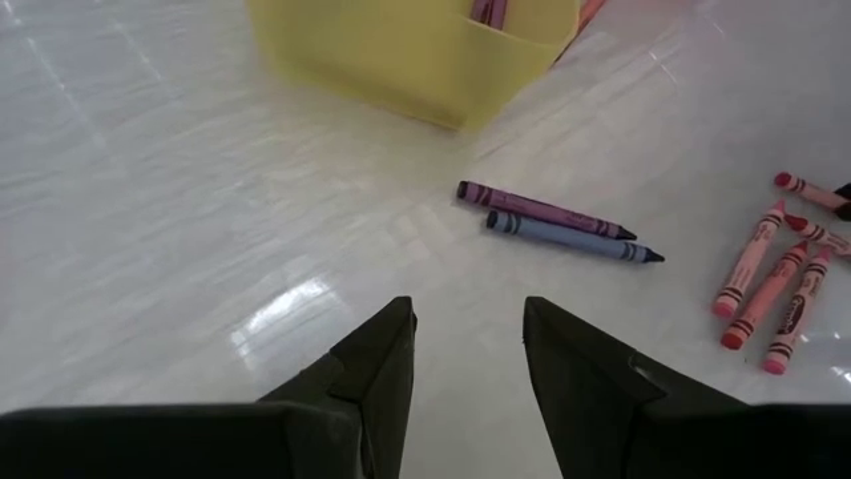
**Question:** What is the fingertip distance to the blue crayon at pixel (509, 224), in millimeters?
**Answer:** About 91 millimeters

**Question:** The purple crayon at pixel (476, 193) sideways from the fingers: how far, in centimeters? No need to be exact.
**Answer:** 1 centimeter right

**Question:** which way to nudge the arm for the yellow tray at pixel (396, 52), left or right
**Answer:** Left

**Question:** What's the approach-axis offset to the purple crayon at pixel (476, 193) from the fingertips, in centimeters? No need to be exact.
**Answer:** About 9 centimeters

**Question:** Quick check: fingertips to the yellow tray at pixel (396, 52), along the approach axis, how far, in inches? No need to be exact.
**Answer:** About 4 inches

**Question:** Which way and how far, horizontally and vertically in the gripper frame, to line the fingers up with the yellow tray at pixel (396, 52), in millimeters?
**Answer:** 23 millimeters left, 68 millimeters up

